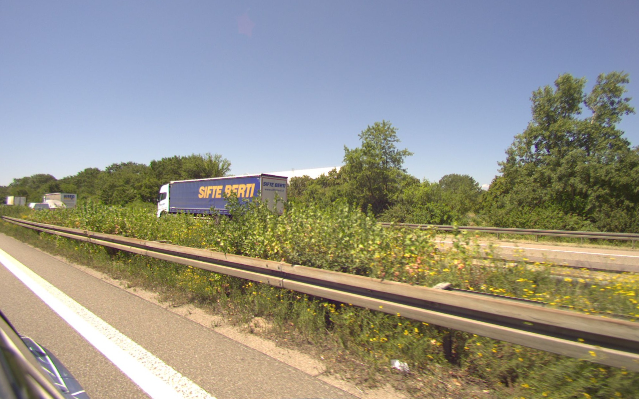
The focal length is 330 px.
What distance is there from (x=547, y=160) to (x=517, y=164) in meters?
1.97

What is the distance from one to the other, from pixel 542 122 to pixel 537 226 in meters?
7.34

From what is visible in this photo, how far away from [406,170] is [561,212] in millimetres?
12555

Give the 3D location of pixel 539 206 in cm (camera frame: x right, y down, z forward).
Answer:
(1441, 54, 2129)

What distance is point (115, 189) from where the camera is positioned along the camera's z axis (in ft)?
227

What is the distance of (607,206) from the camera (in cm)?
1860

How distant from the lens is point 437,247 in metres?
3.46

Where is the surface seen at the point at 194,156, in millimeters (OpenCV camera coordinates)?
(-27321, -9222, 75344)

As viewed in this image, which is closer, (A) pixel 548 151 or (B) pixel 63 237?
(B) pixel 63 237

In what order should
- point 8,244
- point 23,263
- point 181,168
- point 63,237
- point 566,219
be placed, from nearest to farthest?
point 23,263
point 63,237
point 8,244
point 566,219
point 181,168

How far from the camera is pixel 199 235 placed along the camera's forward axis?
748 cm

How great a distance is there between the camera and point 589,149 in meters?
20.3

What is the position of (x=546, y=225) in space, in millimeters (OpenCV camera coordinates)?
(14172, 1647, 20303)

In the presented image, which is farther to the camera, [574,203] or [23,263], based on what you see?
[574,203]

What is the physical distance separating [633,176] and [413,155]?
15022 millimetres

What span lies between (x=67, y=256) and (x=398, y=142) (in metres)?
26.8

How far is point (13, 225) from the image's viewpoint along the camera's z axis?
61.2 feet

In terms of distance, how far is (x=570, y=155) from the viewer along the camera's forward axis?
66.3ft

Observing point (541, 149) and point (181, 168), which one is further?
point (181, 168)

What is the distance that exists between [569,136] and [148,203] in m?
69.9

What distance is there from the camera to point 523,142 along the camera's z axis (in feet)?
75.2

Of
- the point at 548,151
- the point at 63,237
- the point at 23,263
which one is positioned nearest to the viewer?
the point at 23,263

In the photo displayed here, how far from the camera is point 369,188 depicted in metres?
29.2
